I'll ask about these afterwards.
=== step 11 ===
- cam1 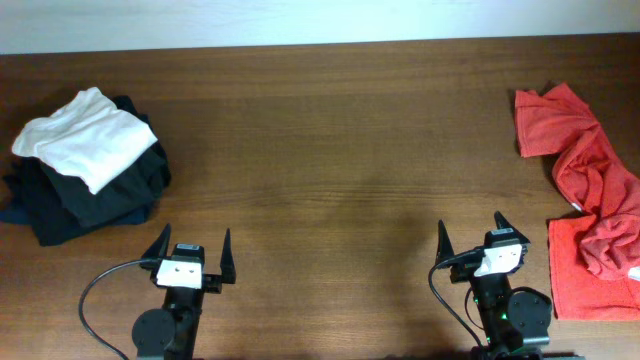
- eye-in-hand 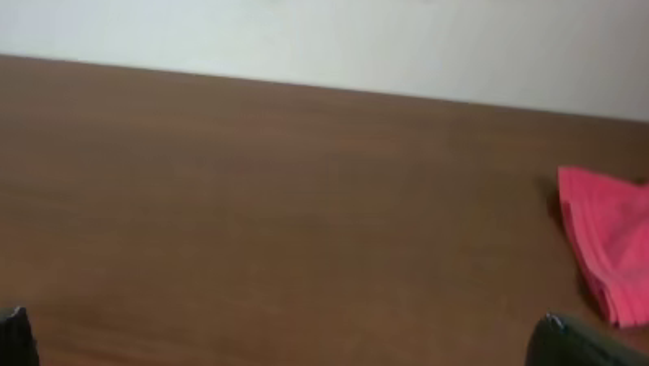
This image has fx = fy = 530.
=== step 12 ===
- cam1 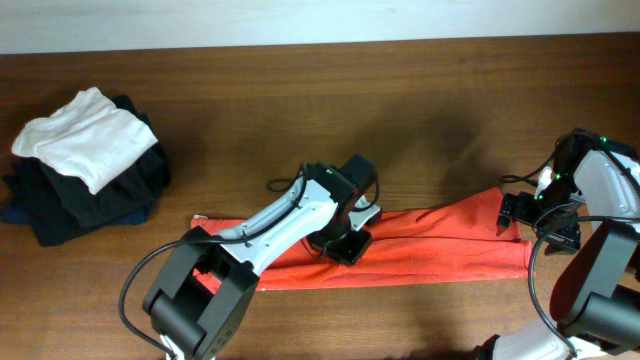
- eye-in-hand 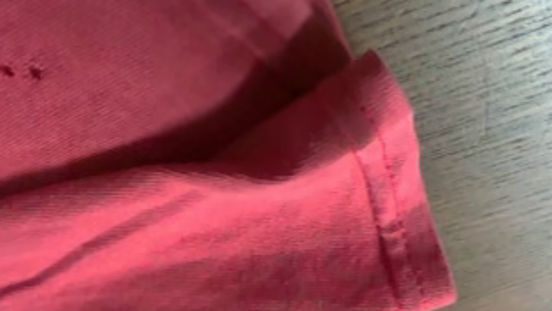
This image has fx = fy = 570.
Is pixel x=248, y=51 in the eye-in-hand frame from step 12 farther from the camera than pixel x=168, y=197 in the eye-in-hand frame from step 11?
No
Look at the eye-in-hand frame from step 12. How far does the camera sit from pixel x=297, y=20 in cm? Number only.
12.0
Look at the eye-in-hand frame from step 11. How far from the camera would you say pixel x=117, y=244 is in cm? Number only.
36.2
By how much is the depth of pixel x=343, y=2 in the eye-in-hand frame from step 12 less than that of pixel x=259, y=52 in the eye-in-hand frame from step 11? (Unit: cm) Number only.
48.4
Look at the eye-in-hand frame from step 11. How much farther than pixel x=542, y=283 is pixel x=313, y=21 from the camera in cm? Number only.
20.8
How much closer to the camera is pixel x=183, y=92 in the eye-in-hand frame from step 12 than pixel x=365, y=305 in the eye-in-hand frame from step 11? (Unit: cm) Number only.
21.2
